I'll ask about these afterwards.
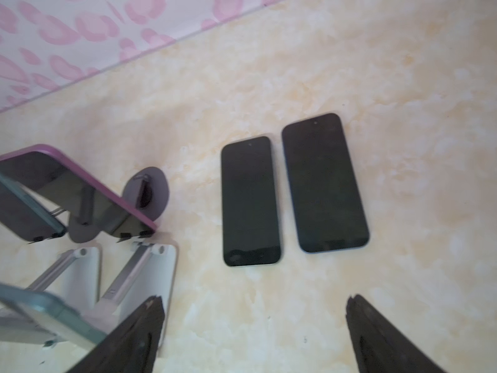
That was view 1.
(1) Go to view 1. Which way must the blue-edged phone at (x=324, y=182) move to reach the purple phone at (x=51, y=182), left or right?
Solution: Left.
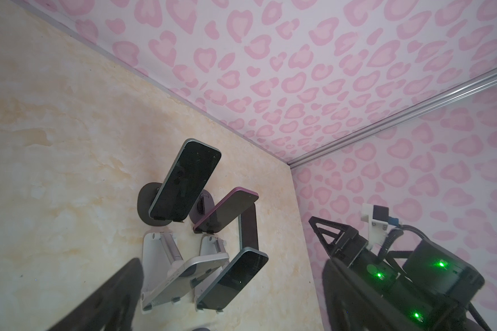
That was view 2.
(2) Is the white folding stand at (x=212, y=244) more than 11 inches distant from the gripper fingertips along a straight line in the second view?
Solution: Yes.
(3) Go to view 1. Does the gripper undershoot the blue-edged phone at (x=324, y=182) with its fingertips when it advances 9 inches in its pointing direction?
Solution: No.
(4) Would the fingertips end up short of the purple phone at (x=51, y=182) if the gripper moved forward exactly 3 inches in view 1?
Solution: Yes.
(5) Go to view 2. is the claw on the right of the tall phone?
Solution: Yes.
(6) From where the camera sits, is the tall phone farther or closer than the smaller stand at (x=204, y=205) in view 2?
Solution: Closer.
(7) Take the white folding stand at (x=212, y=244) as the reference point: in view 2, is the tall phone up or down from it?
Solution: Up.
